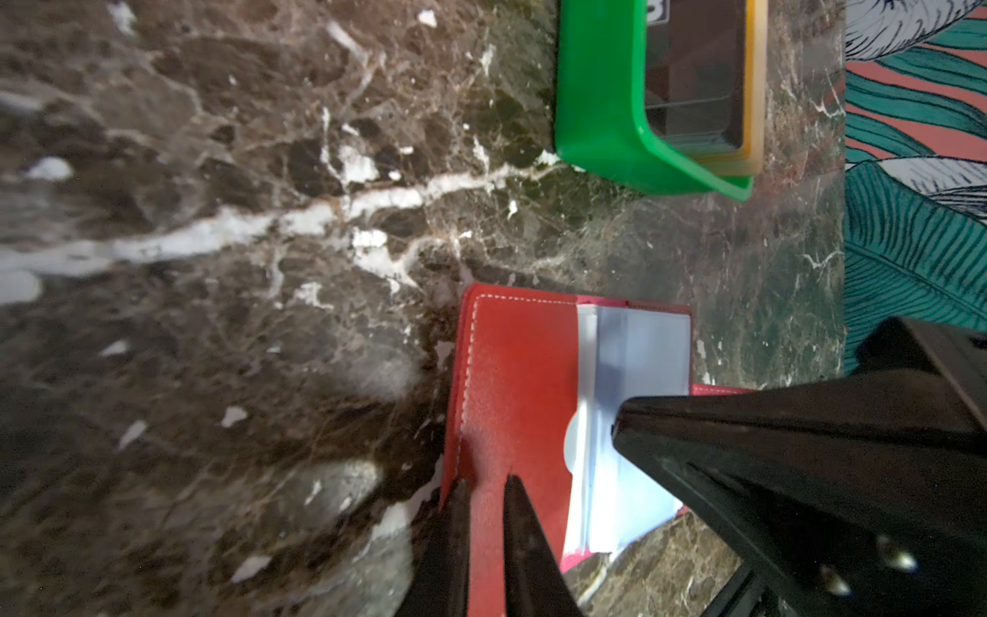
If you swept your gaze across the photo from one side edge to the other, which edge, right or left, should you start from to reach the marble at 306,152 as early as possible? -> Left
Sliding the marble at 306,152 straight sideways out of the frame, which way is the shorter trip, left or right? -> Left
